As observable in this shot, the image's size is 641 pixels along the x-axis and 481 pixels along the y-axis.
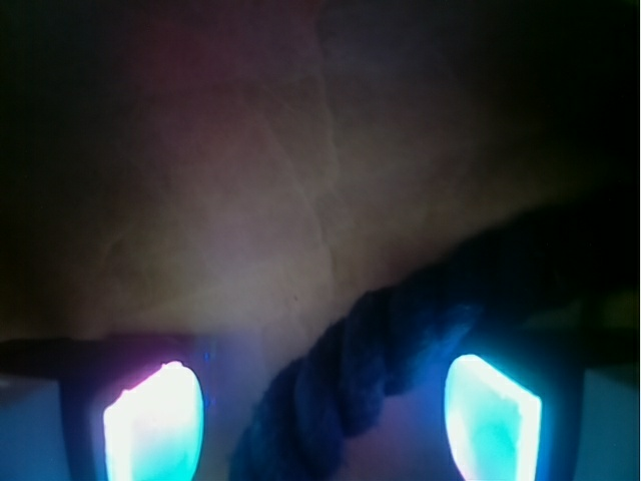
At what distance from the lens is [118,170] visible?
0.079 meters

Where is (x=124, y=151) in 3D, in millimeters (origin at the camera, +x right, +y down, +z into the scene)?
(-44, -23, 79)

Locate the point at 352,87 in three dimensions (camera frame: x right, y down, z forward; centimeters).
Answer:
(1.2, -3.9, 8.0)

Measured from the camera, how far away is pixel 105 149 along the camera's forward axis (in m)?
0.078

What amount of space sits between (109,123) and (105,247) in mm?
30

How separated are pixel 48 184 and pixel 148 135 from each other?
0.028 metres

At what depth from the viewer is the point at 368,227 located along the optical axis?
0.086 meters

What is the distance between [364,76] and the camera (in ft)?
0.262

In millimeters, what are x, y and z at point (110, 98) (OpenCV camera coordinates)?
(-48, -36, 78)

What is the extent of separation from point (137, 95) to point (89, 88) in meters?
0.013

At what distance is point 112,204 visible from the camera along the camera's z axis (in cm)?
7.9

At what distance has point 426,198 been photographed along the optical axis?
85 mm

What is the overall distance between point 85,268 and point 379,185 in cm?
7.6

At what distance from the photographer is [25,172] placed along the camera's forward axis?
7.7 centimetres

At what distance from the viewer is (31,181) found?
77mm

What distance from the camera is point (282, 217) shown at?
0.084 metres

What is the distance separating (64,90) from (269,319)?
7.8cm
